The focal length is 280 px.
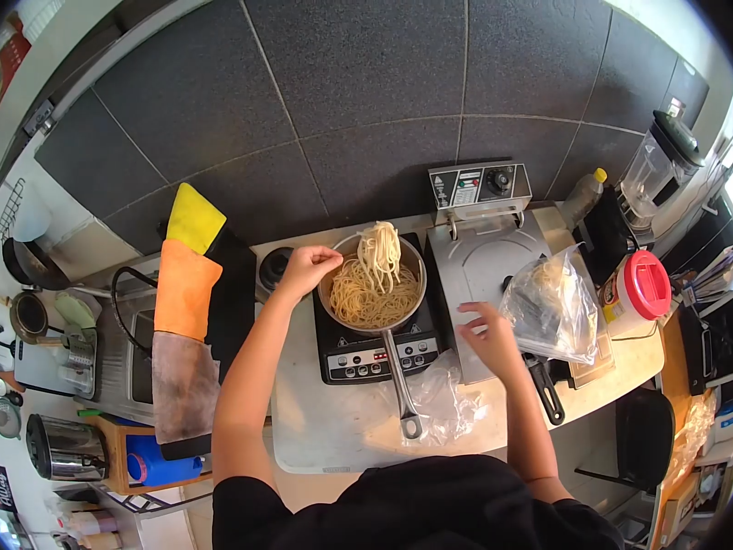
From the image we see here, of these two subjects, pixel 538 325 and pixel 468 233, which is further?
pixel 468 233

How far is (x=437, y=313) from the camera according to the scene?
1.964 ft

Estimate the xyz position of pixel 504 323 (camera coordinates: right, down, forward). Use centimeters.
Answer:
(18.8, 6.6, 34.9)

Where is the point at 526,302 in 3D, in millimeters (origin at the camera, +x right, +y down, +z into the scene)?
(287, 48, 446)

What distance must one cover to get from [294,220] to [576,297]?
24.96 inches

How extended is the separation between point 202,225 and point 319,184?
257 millimetres

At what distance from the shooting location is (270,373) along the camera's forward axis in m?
0.359

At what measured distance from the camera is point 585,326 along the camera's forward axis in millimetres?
380

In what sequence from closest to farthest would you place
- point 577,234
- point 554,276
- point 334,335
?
point 554,276 → point 334,335 → point 577,234

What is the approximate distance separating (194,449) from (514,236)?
74.5 centimetres

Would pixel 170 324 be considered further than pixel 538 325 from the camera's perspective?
No

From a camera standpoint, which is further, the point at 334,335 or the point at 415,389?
the point at 334,335

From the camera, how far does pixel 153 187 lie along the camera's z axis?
46.5 centimetres

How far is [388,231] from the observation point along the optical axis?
428mm

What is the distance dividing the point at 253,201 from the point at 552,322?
2.189 feet

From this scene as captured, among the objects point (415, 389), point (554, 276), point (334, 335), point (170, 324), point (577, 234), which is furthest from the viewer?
point (577, 234)

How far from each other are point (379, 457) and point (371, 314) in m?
0.325

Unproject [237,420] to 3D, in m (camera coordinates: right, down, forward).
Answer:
(-0.155, 0.178, 0.285)

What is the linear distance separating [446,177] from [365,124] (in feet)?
0.635

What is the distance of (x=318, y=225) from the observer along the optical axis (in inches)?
27.32

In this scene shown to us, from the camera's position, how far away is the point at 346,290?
627 mm

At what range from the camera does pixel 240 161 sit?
469 millimetres

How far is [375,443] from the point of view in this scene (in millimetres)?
542
